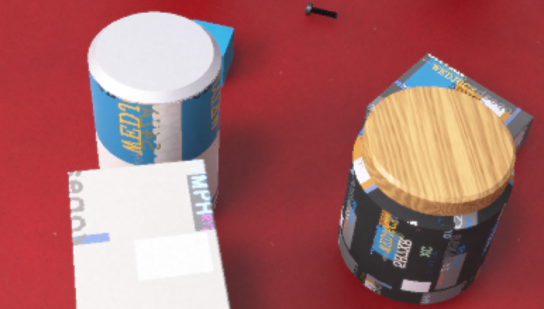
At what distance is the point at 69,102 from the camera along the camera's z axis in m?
0.640

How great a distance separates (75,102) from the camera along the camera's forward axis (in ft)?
2.102

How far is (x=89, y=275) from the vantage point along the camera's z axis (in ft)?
1.453

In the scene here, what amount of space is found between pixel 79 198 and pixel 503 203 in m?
0.215

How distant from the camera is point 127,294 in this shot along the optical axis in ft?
1.436

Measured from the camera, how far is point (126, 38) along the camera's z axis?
0.505 m

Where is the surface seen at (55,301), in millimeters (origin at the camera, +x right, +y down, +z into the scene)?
(-116, 79, 545)

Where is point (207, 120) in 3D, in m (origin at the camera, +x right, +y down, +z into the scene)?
(-0.033, -0.018, 0.513)

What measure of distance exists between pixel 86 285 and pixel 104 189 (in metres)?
0.054

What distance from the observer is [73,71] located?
0.659m

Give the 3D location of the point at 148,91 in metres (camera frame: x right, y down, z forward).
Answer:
(-0.059, -0.031, 0.483)

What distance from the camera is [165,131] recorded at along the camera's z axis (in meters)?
0.500

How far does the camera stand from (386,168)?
492 millimetres

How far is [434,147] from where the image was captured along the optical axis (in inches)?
19.81
